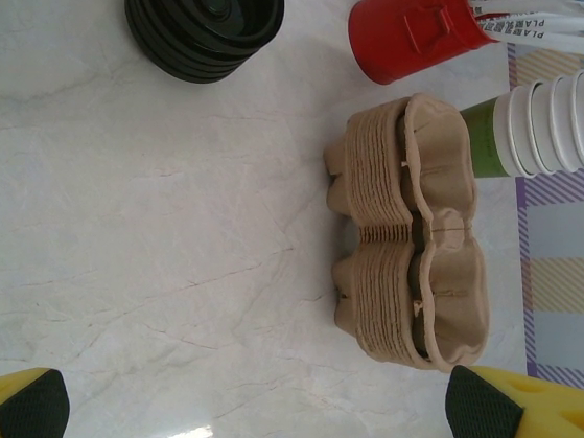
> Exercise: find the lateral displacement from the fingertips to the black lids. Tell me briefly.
Best guess: 2.8 centimeters to the left.
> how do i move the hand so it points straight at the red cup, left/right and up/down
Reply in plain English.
14.6 centimeters to the right and 7.7 centimeters up in the gripper's own frame.
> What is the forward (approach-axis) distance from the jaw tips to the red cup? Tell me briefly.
Roughly 33.9 centimeters.
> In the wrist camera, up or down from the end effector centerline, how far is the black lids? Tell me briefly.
I'd say 7.8 centimeters up.
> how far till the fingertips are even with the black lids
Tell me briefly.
19.5 centimeters more.
